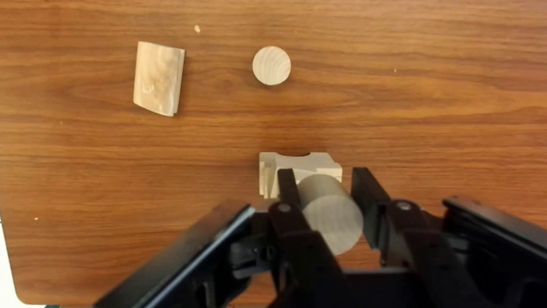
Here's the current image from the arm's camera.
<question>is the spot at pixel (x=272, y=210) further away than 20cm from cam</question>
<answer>nope</answer>
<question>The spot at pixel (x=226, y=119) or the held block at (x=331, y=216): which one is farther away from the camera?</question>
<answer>the spot at pixel (x=226, y=119)</answer>
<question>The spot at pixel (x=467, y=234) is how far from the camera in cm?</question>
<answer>11.6cm</answer>
